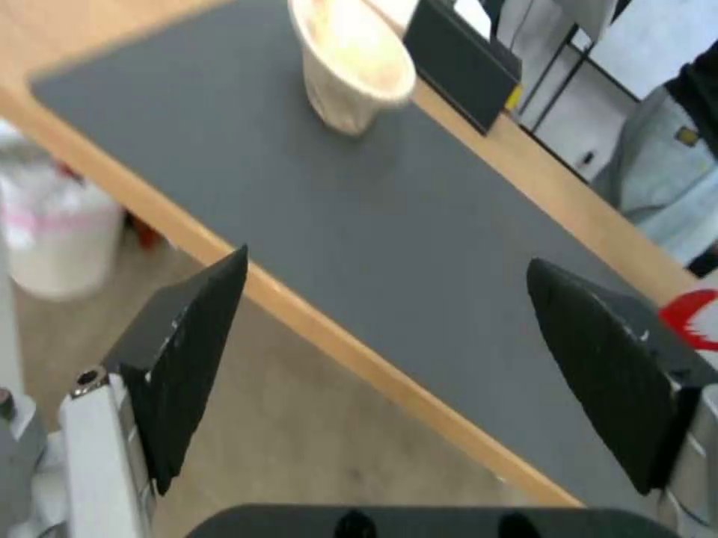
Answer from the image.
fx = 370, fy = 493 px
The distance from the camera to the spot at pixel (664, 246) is 1.166 metres.
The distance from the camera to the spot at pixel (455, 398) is 0.298 metres.
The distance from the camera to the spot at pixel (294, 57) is 0.451 metres.
